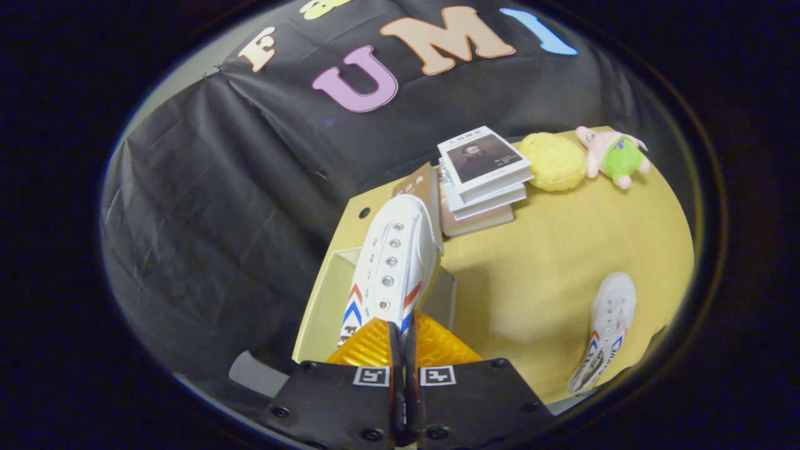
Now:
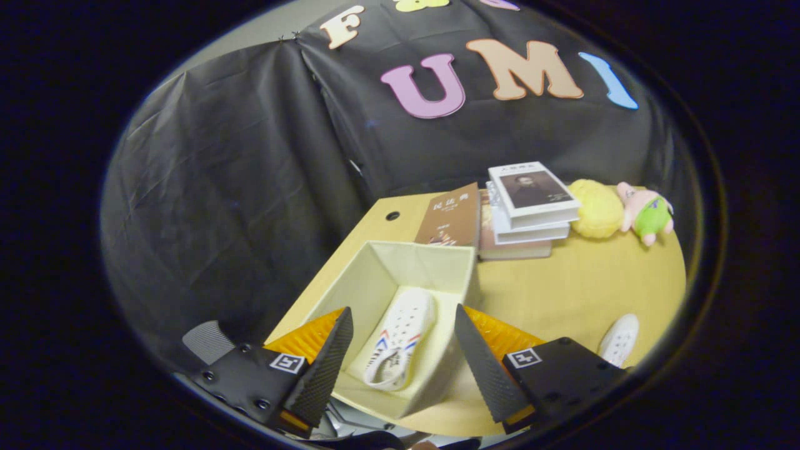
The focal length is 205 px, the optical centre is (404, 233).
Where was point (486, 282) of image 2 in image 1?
[457, 259]
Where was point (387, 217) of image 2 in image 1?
[360, 215]
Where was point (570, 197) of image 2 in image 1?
[519, 157]
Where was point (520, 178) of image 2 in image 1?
[467, 148]
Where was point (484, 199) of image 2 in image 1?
[440, 176]
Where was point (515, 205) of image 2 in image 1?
[462, 179]
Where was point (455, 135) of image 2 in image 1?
[398, 120]
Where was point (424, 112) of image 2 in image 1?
[364, 106]
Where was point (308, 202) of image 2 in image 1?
[286, 221]
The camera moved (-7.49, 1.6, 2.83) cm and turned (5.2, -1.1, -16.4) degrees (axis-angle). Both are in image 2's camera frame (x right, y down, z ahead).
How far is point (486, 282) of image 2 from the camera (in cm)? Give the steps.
In image 1: (457, 259)
Lens distortion: too large to triangulate
Depth ≈ 38.9 cm
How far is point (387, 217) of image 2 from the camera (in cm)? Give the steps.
In image 1: (360, 215)
Lens distortion: small
Without the rotation = (360, 215) rotated by (-5.2, 1.1, 16.4) degrees = (368, 222)
Disparity in x = 368 − 387 = -19 px
Pixels from centre = 368 − 404 = -36 px
Depth = (focal length × move right − pixels from centre × move ahead) ÷ disparity = (205 × (-7.49) − (-36) × 2.83) ÷ (-19) = (-1535.45 − (-101.88)) ÷ (-19) = -1433.57 ÷ (-19) = 75.5 cm
